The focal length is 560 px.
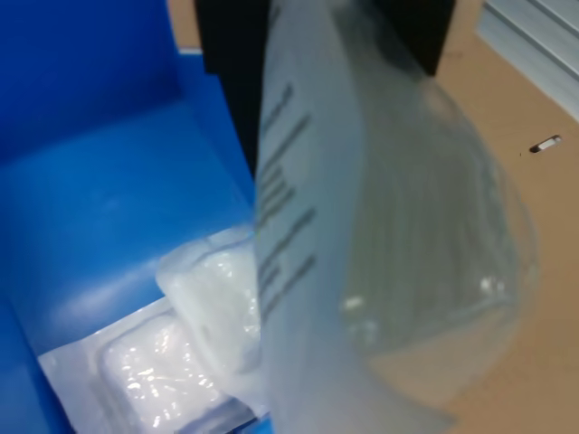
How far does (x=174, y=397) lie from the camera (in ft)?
0.77

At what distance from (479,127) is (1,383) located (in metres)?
0.32

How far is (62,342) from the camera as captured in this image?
0.852 ft

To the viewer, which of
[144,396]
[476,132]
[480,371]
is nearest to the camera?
[144,396]

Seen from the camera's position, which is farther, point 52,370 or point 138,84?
point 138,84

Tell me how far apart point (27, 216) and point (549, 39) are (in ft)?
1.28

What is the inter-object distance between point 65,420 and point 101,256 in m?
0.08

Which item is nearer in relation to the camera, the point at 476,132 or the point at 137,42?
the point at 137,42

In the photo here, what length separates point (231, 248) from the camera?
9.77 inches

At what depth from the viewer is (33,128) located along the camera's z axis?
299mm

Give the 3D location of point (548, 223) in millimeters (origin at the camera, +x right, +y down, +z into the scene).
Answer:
(153, 5, 337)

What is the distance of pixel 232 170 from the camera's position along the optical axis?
1.001 ft

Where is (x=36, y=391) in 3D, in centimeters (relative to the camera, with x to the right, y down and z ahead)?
(-10.3, 7.2, 22.9)

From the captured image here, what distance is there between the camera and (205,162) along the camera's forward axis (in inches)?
12.37

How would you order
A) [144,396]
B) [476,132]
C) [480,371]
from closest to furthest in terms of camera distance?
[144,396]
[480,371]
[476,132]

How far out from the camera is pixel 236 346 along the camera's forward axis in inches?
9.19

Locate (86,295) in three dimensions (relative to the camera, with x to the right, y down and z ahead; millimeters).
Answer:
(-99, 38, 271)

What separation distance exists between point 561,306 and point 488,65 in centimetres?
19.5

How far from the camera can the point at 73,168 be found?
0.30 metres

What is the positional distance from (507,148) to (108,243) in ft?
0.84

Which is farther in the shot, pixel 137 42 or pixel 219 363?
pixel 137 42

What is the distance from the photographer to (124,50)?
0.29 m

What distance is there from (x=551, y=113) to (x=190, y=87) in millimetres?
248
